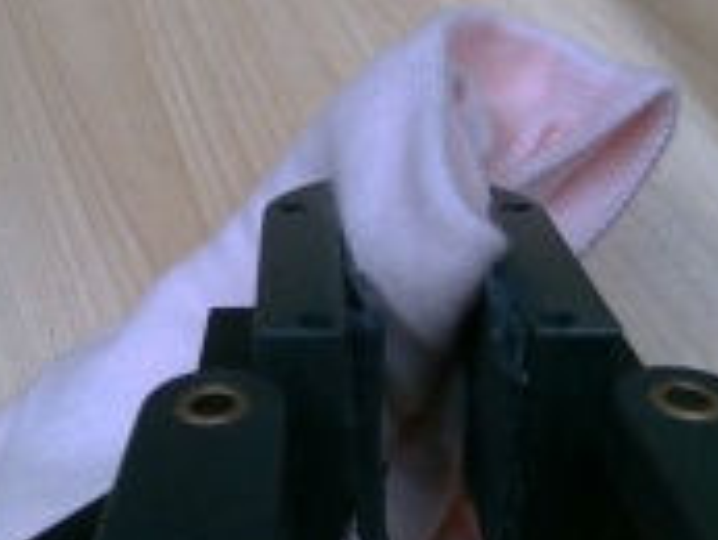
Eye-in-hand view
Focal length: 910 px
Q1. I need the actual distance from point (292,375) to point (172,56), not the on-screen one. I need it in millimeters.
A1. Roughly 120 millimeters in a straight line.

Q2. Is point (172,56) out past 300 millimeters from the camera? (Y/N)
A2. N

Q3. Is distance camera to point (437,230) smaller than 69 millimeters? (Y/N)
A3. N

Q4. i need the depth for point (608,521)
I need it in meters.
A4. About 0.07 meters from the camera.

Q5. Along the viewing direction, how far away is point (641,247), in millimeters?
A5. Looks like 146 millimeters.

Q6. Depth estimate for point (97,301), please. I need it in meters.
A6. Its depth is about 0.15 meters.

